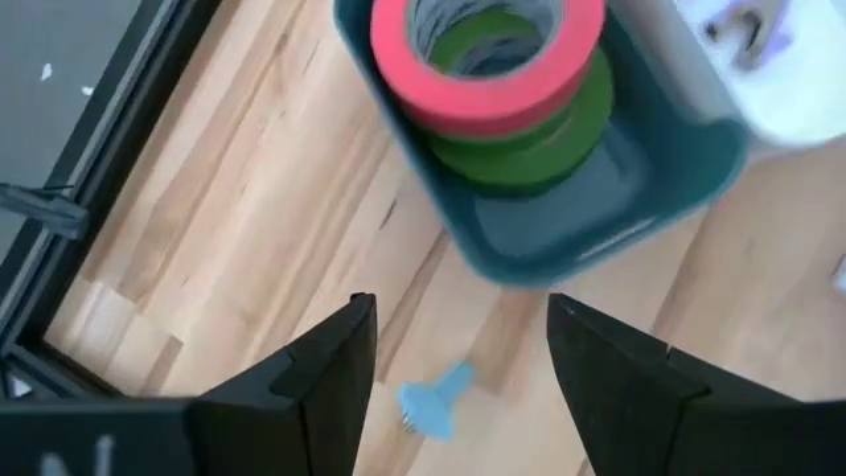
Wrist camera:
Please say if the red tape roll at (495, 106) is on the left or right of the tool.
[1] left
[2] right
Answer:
[2]
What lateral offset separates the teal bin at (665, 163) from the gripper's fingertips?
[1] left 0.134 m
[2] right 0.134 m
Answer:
[2]
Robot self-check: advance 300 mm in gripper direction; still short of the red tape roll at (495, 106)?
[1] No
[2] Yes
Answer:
[1]
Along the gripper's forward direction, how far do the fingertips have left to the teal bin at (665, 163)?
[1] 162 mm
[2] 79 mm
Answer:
[1]
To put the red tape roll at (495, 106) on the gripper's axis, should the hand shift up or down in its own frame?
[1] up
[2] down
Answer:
[1]
